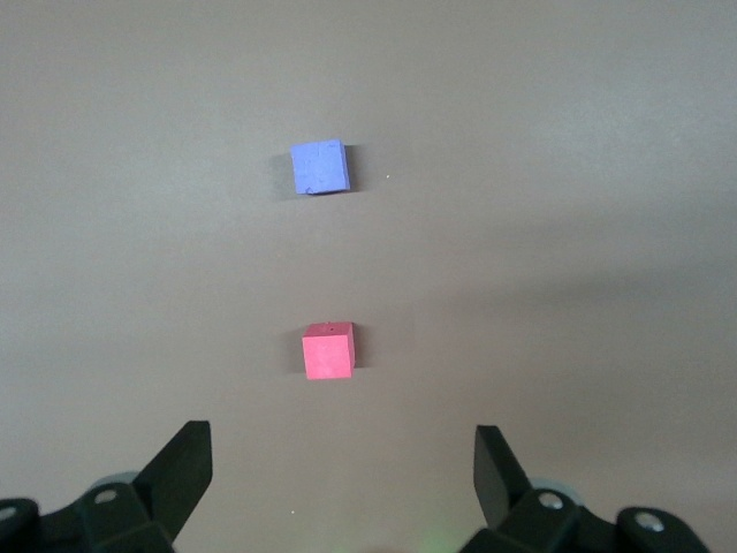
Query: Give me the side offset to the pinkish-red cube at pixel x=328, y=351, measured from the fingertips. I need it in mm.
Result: left: 47 millimetres
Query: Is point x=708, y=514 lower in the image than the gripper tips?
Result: yes
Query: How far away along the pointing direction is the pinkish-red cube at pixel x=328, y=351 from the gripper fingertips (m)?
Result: 0.416 metres
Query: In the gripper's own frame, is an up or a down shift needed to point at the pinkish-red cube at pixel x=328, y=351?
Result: down
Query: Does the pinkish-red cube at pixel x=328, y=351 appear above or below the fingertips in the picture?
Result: above
